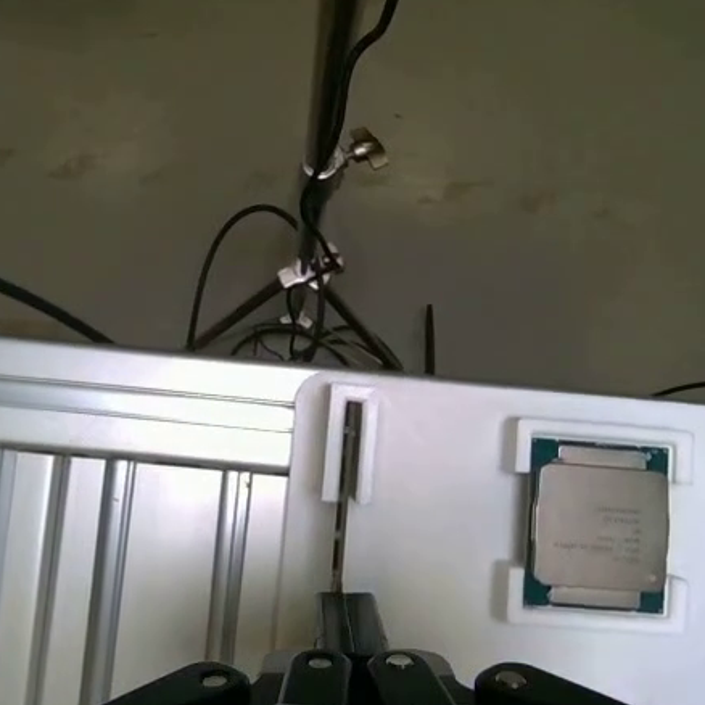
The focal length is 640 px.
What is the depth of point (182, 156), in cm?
112.3
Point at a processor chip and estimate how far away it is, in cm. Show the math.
Pixel: (599, 496)
Edge pixels: (593, 607), (603, 445)
Apparent size = √((603 - 593)² + (607 - 445)²) = 162 px
True size ≈ 5.1 cm
Depth = focal length × true size / apparent size = 640 × 5.1 / 162 = 20.1 cm
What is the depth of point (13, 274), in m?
1.082
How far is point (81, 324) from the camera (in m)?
0.434
